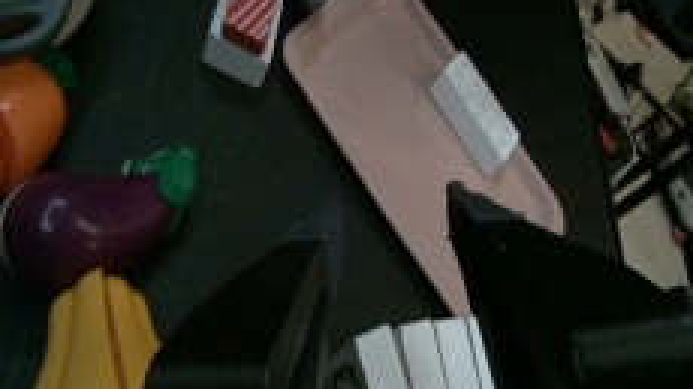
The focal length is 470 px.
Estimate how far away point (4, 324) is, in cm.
18.6
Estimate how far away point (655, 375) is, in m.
0.07
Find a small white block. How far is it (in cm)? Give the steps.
Pixel: (477, 119)
Edge pixels: (453, 128), (496, 100)
Apparent size = sqrt((496 - 453)**2 + (128 - 100)**2) = 51 px
Actual size ~ 3.8 cm
Depth = focal length * actual size / apparent size = 470 * 3.8 / 51 = 35.0 cm
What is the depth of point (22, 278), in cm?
17.9
